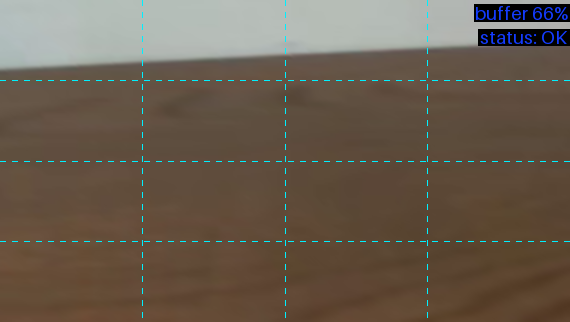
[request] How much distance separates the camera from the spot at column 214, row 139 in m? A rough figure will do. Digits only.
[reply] 0.50
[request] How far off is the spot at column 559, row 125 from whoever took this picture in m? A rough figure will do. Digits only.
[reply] 0.52
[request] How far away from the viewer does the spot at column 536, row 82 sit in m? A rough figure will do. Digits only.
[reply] 0.58
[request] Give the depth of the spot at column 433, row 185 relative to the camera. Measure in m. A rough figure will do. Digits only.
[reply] 0.45
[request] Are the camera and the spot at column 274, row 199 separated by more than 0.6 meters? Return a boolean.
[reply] False
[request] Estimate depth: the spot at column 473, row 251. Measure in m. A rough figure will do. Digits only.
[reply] 0.39
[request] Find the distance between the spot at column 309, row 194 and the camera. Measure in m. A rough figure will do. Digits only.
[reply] 0.44
